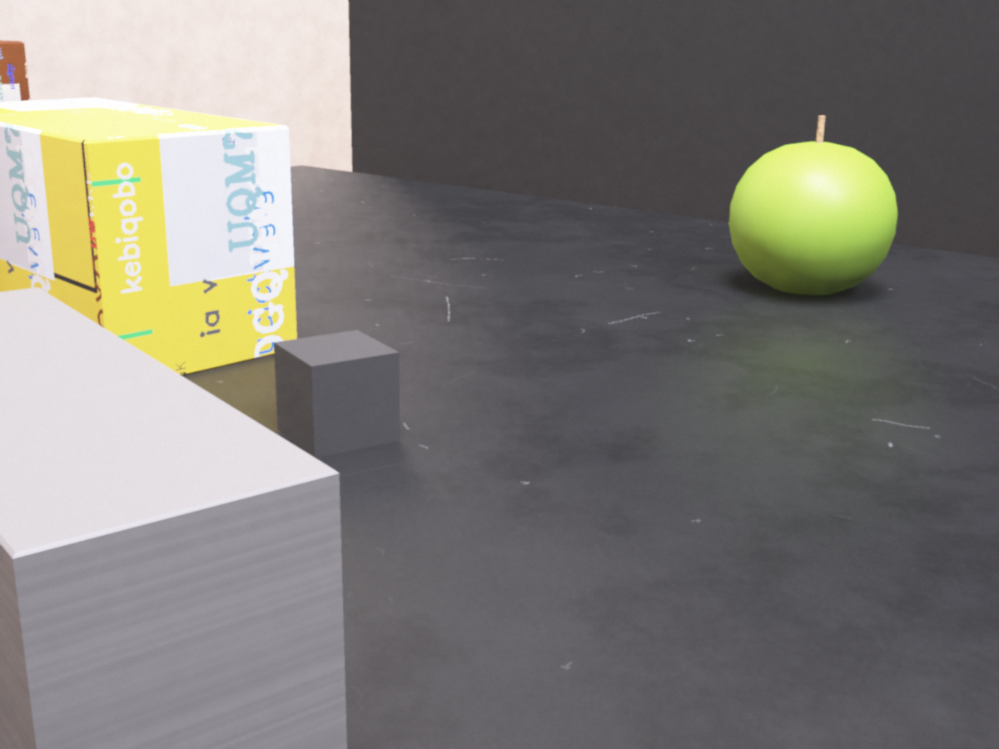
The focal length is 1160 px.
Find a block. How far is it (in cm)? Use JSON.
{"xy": [337, 392], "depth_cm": 28.2}
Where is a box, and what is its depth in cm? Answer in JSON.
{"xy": [152, 225], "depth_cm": 32.4}
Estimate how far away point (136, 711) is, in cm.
12.7
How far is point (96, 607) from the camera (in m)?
0.12
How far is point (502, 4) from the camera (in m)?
0.73
